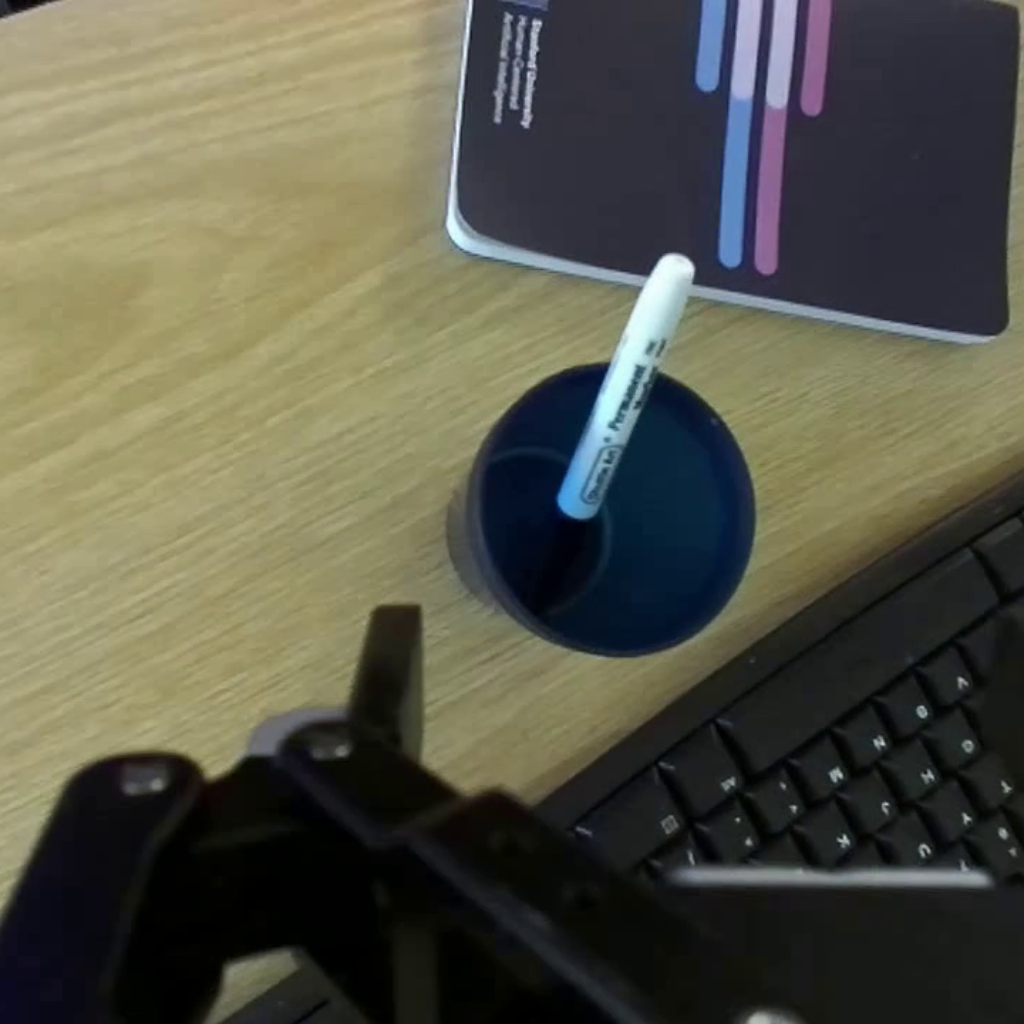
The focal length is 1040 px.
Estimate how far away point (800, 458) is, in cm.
37.5
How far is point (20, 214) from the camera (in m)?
0.313
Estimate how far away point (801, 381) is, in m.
0.378
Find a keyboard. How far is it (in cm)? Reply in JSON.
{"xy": [881, 753], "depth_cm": 34.4}
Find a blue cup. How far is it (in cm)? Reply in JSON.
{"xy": [711, 539], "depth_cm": 27.3}
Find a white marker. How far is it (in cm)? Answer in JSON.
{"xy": [629, 387], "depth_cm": 25.2}
